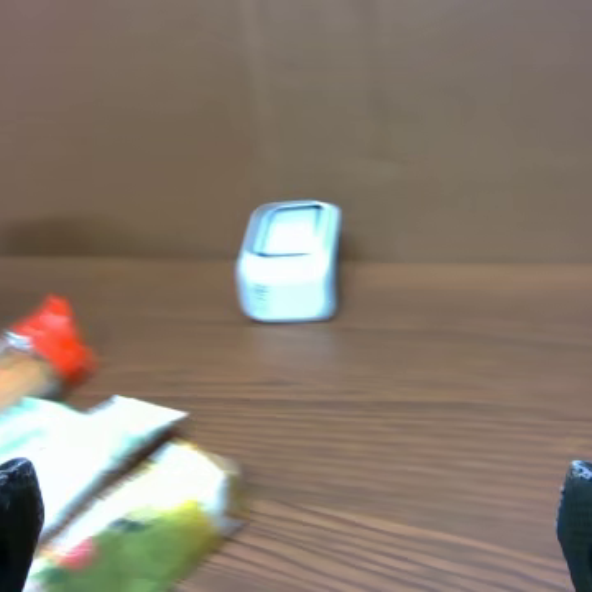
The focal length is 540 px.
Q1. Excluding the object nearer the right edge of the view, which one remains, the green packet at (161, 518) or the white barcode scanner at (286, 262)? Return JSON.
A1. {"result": "the green packet"}

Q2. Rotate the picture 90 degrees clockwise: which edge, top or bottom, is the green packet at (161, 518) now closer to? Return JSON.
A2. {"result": "top"}

